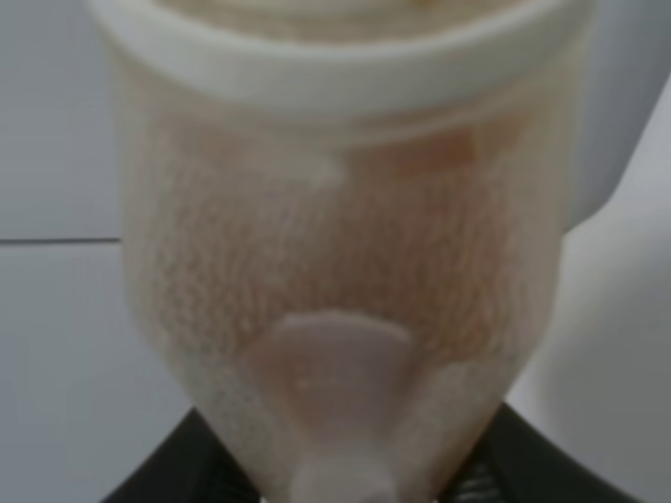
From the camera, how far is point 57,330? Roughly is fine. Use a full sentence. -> Seen from the camera, point 57,330 lies at a depth of 27 cm.
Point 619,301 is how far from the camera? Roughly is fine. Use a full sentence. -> The depth of point 619,301 is 25 cm.
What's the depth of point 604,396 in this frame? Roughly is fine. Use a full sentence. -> The camera is separated from point 604,396 by 26 cm.
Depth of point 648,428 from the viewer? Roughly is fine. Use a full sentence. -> From the viewpoint of this photo, point 648,428 is 24 cm away.
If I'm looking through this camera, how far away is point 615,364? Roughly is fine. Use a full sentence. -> Point 615,364 appears at a camera distance of 25 cm.
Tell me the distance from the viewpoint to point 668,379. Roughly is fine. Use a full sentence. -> Point 668,379 has a depth from the camera of 23 cm.
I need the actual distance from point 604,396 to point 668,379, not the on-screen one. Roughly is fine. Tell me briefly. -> Straight-line distance, point 604,396 to point 668,379: 3 cm.
